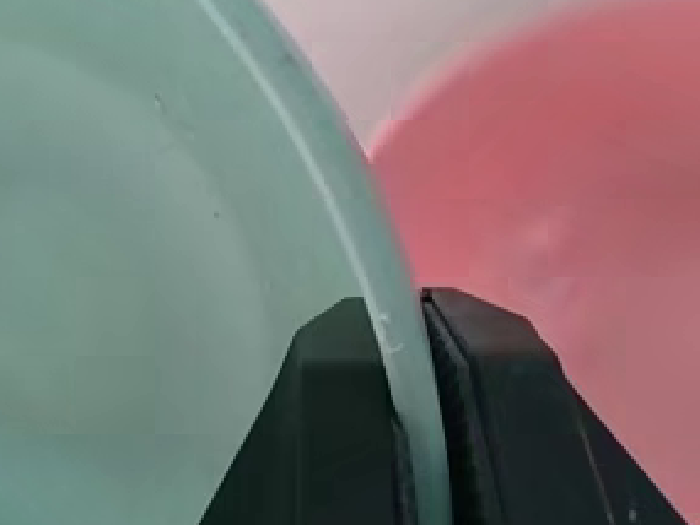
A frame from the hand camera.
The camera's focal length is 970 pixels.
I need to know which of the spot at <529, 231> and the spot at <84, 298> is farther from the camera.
The spot at <529, 231>.
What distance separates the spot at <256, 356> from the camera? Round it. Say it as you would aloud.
Eleven centimetres.
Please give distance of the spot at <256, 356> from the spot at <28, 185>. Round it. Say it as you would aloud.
Four centimetres.
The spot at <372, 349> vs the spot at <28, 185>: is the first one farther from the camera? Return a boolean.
False
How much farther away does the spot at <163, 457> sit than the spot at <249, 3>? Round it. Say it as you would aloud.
Five centimetres.
